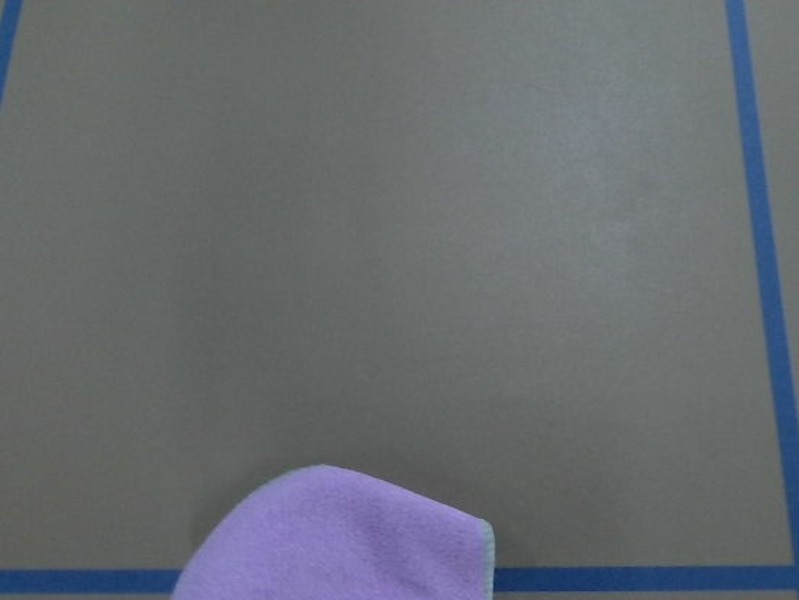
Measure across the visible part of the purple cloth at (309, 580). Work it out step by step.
Physical span: about 12.3 cm
Opposite edges: (180, 580), (491, 580)
Span in pixels = 491 - 180 = 311 px
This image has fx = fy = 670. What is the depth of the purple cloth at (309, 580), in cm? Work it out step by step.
Depth = focal length * physical span / span in pixels = 670 * 12.3 / 311 = 26.5 cm
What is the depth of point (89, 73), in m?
0.357
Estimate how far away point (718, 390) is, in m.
0.306
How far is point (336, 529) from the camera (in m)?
0.273
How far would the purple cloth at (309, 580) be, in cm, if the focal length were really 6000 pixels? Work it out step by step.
Depth = focal length * physical span / span in pixels = 6000 * 12.3 / 311 = 237.3 cm
